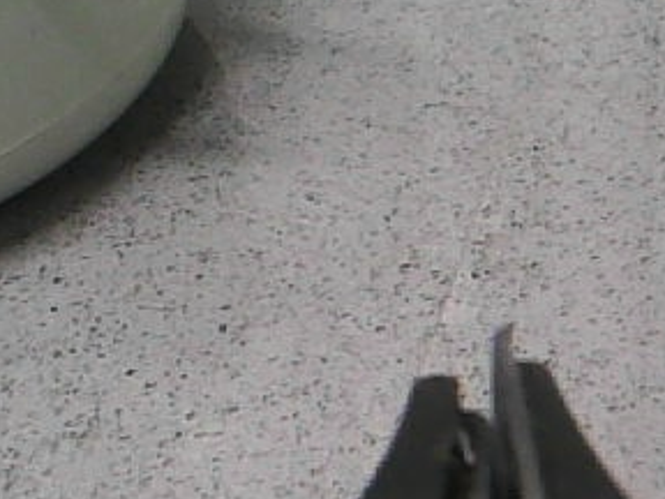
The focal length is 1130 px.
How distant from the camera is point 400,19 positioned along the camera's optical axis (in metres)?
0.441

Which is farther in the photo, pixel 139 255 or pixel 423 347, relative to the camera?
pixel 139 255

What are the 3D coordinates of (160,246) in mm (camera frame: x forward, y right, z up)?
(369, -54, 2)

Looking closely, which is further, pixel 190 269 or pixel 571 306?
pixel 190 269

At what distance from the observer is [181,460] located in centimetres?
31.2

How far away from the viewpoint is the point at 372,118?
40.0cm

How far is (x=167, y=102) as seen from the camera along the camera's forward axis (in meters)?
0.421

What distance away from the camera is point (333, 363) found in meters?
0.327

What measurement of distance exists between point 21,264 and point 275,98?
0.345 feet

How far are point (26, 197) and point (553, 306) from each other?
18.0 cm

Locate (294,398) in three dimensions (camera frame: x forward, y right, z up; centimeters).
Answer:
(32.0, -1.0, -4.0)

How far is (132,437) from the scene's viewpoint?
0.320 meters

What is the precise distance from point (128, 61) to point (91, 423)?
0.120 m

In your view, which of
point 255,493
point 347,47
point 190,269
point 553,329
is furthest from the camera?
point 347,47

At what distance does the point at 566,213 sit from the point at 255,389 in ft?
0.364

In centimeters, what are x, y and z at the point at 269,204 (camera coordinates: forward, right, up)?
(37.6, -2.1, 1.5)

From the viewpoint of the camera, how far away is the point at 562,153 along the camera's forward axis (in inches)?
14.76

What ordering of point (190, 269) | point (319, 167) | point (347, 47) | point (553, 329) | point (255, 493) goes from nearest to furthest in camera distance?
1. point (255, 493)
2. point (553, 329)
3. point (190, 269)
4. point (319, 167)
5. point (347, 47)

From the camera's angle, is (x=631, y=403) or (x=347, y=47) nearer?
(x=631, y=403)

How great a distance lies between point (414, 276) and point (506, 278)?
0.092ft

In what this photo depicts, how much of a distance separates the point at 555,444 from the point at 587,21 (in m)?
0.354

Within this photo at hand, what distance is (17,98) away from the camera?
347mm

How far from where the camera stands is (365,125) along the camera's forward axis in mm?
397
